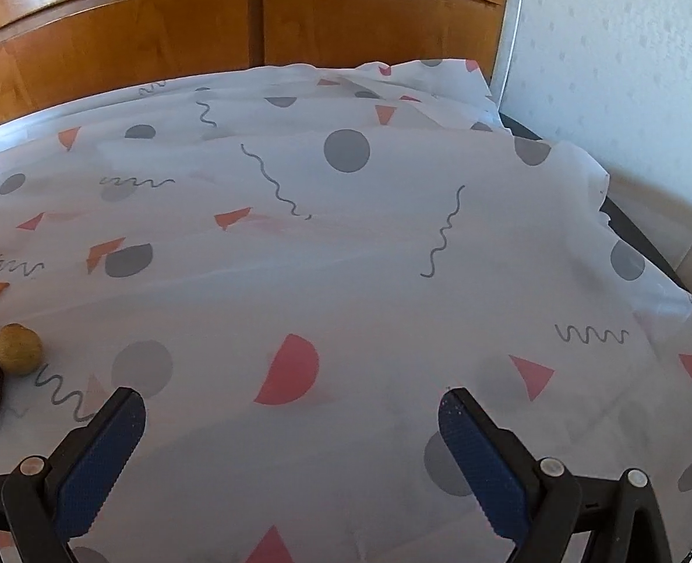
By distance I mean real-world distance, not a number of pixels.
Give an estimate of the distance between the point at (296, 315) and the point at (283, 210). Round it.
0.09 metres
The point at (515, 193) and the point at (192, 180): distance? Round it.
0.23 metres
Please report the distance between the lens and the point at (515, 193). Round it.
0.23 metres
What distance separates the point at (86, 90) from the camera? Round it.
0.30 metres
